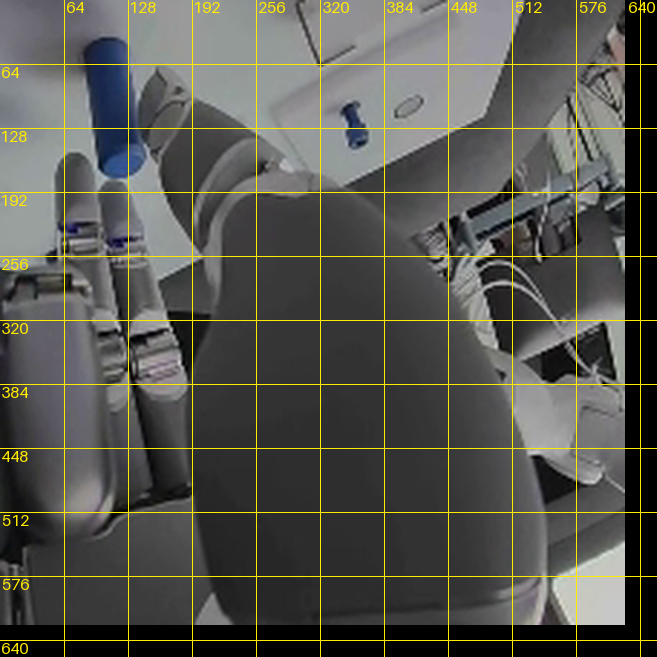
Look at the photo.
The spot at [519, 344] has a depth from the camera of 142.5 centimetres.
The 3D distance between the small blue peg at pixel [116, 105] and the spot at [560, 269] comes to 166.8 centimetres.
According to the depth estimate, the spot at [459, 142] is 38.6 centimetres from the camera.
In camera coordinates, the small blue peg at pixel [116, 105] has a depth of 10.3 centimetres.
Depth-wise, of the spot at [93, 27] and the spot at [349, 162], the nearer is the spot at [93, 27].
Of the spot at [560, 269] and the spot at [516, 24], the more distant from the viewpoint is the spot at [560, 269].
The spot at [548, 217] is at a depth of 144.2 centimetres.
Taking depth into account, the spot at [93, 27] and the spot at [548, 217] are 171.0 centimetres apart.
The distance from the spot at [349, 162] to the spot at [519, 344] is 137.5 centimetres.
